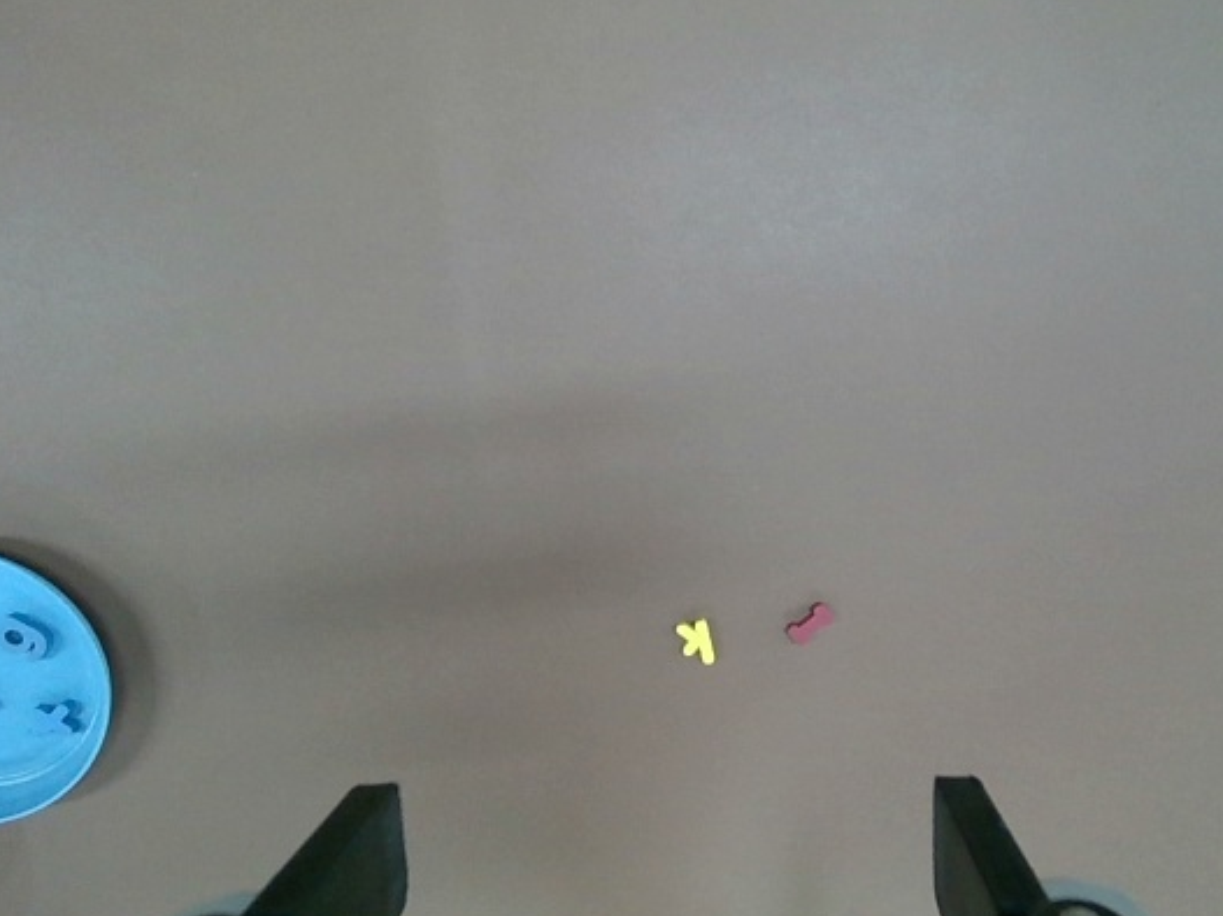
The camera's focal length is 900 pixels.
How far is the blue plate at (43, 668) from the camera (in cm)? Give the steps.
Real span ≈ 15.8 cm
Opposite edges: (45, 580), (45, 805)
Apparent span = 805 − 580 = 225 px
Distance from the camera = focal length × real span ÷ apparent span = 900 × 15.8 ÷ 225 = 63.2 cm
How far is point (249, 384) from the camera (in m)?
0.593
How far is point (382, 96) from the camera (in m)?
0.562
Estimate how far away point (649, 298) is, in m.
0.598
